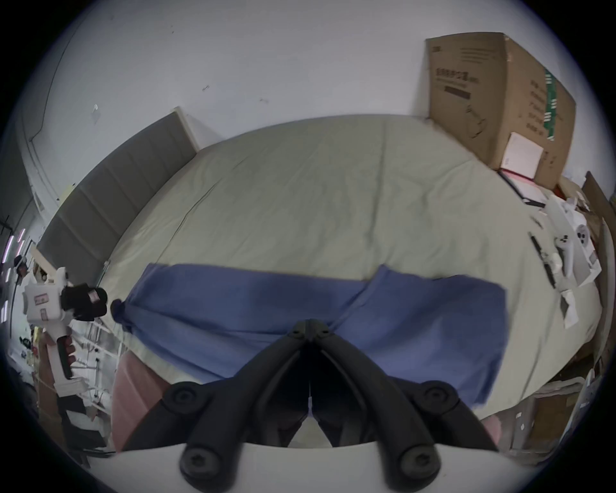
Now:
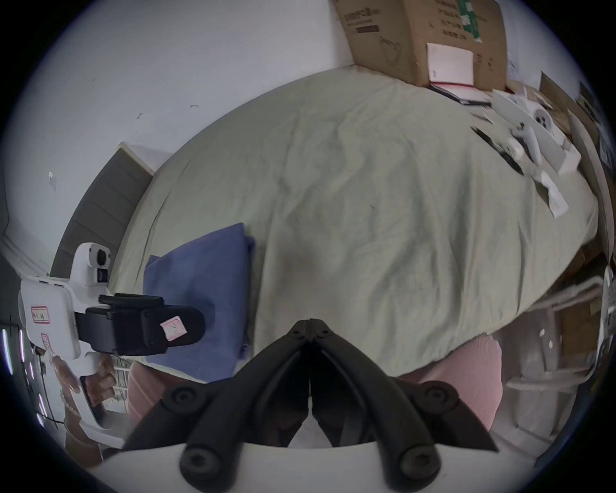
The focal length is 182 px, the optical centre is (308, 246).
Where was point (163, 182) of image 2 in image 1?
[211, 166]
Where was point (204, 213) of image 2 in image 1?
[266, 231]
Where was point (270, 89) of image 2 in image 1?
[343, 114]
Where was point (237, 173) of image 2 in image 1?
[314, 200]
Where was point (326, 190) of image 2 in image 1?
[415, 266]
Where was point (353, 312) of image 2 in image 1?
hidden
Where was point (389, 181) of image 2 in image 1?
[466, 274]
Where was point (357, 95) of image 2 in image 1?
[439, 161]
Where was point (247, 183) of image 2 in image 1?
[327, 219]
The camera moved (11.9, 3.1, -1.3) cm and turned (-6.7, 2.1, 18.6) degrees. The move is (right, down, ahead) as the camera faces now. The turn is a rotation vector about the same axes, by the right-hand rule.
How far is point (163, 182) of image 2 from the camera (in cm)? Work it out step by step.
Match in image 1: (211, 166)
Lens distortion: too large to triangulate
Depth by eye: about 63.3 cm
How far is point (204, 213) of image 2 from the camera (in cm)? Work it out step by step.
Match in image 1: (266, 231)
Lens distortion: too large to triangulate
Depth by eye: about 34.4 cm
